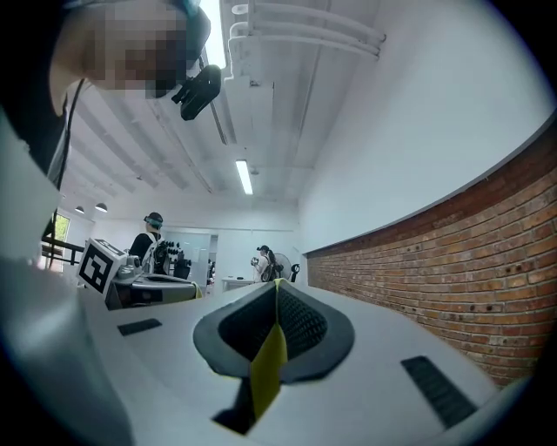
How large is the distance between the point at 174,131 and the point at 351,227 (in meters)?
3.537

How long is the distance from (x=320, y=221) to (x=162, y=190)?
232.75 inches

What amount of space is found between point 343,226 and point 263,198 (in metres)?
3.176

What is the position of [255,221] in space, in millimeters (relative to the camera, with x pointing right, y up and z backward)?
(-749, -72, -4124)

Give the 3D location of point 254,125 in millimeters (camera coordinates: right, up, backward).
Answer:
(-327, 1262, -1524)

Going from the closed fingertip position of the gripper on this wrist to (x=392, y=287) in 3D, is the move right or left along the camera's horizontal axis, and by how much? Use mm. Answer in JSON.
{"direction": "right", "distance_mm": 1029}

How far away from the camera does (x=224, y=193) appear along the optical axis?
170.60 inches

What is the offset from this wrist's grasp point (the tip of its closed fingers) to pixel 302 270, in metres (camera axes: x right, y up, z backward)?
(0.696, -1.451, -3.586)

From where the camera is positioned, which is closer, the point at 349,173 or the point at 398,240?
the point at 398,240

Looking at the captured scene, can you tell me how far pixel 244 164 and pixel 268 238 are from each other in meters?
2.349

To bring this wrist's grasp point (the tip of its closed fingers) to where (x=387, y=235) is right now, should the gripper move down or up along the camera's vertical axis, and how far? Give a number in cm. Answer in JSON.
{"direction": "down", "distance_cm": 10.0}

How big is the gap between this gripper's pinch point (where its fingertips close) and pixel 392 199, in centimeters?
118.8

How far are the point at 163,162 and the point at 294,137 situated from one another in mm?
3691

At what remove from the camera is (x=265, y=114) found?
1.372 meters

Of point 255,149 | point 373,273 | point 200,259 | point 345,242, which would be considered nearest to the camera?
point 373,273

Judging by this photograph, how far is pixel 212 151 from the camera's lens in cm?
261.7

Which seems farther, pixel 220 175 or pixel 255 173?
pixel 220 175

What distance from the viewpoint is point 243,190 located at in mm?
4181

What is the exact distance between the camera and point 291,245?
3978mm

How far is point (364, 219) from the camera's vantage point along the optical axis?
120.4 centimetres

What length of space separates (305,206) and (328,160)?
1595 millimetres

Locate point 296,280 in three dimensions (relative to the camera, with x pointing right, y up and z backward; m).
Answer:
(0.504, -1.767, -3.611)

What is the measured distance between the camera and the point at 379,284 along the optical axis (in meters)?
1.060

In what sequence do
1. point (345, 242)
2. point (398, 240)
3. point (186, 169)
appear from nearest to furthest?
point (398, 240)
point (345, 242)
point (186, 169)

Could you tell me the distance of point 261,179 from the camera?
336.6 cm

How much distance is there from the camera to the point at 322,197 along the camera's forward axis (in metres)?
2.320

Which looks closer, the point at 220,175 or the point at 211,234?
the point at 220,175
